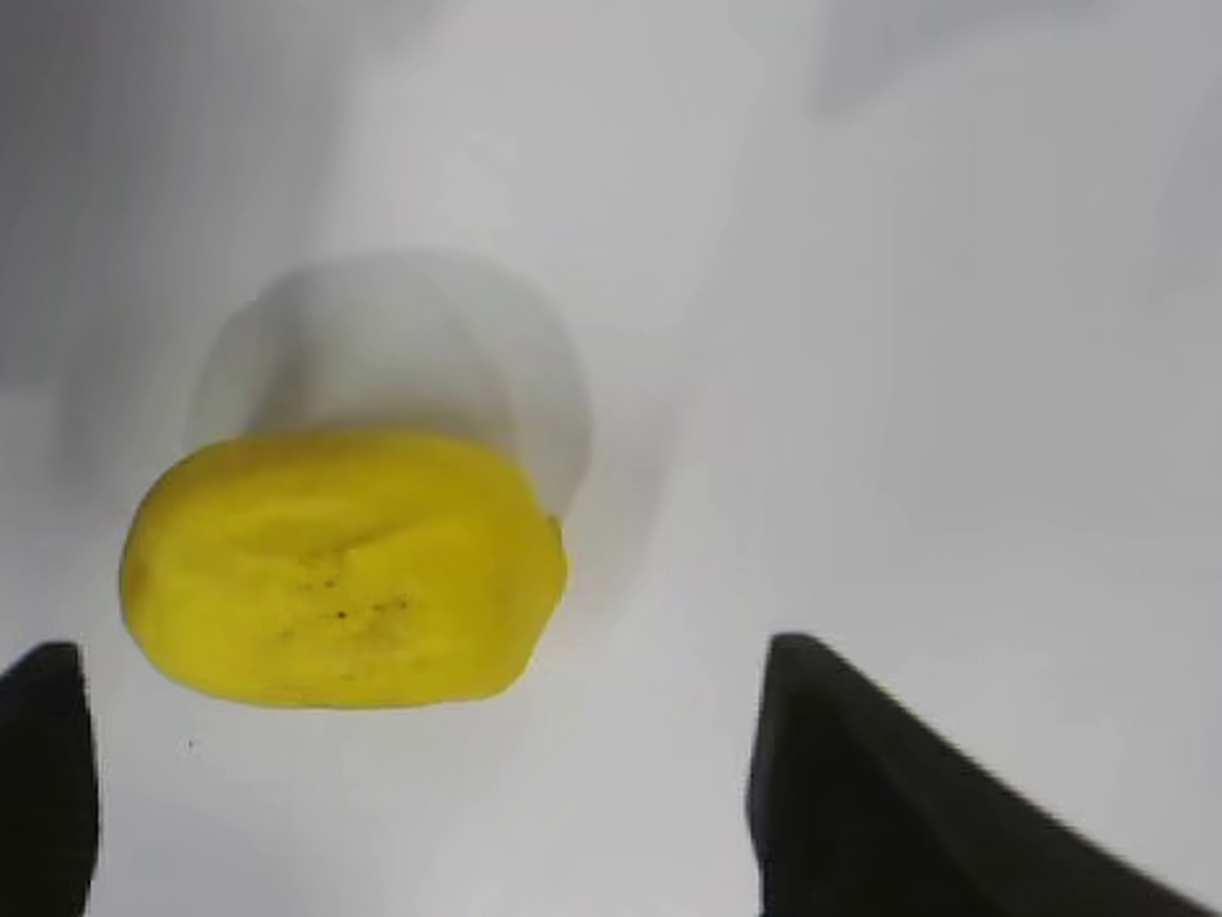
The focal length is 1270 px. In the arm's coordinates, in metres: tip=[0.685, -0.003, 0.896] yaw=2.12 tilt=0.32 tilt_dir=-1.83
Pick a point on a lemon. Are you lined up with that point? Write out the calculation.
Lemon: at (345, 566)
Going straight down, the gripper lands at: (512, 541)
Offset right in the image ≈ -0.022 m
Offset up in the image ≈ -0.002 m
Image right, in the arm's axes = (cos(yaw), sin(yaw)) = (cos(2.12), sin(2.12)) = (-0.522, 0.853)
Image up, in the arm's axes = (-sin(yaw), cos(yaw)) = (-0.853, -0.522)
Move = offset right × image right + offset up × image up = -0.022 × (-0.522, 0.853) + (-0.002) × (-0.853, -0.522) = (0.013, -0.018) m
New position = tip + move = (0.685, -0.003) + (0.013, -0.018) = (0.698, -0.021) m
Distance to move = √(0.013² + (-0.018)²) = 0.022 m
Lined up (within 0.02 m)? 0.022 ≥ 0.02, so no
